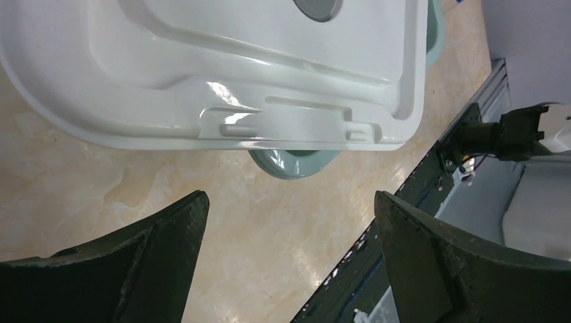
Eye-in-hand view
the white lid offset from gripper (L/R): Left: 5cm.
TCP to the white lid along tool axis: 1cm.
